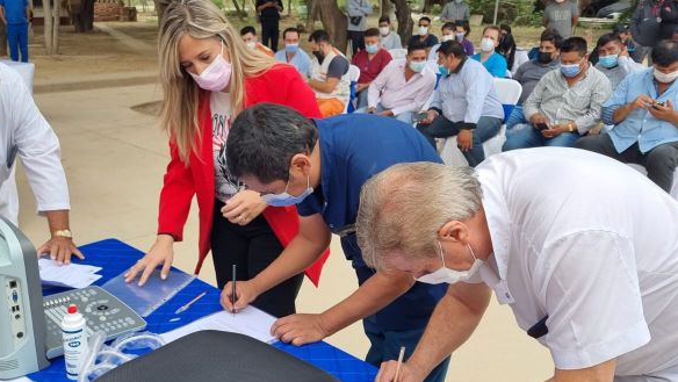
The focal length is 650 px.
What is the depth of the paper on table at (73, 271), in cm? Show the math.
Edges: (39, 268), (101, 277)
Real size ≈ 16.7 cm
Apparent size = √((101 − 39)² + (277 − 268)²) = 63 px
Depth = focal length × real size ÷ apparent size = 650 × 16.7 ÷ 63 = 172.3 cm
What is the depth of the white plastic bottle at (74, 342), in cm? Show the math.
Edges: (72, 303), (78, 380)
Real size ≈ 14.5 cm
Apparent size = √((78 − 72)² + (380 − 303)²) = 77 px
Depth = focal length × real size ÷ apparent size = 650 × 14.5 ÷ 77 = 122.4 cm
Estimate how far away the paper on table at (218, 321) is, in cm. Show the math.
Edges: (159, 334), (270, 334)
Real size ≈ 25.1 cm
Apparent size = 270 − 159 = 111 px
Depth = focal length × real size ÷ apparent size = 650 × 25.1 ÷ 111 = 147.0 cm
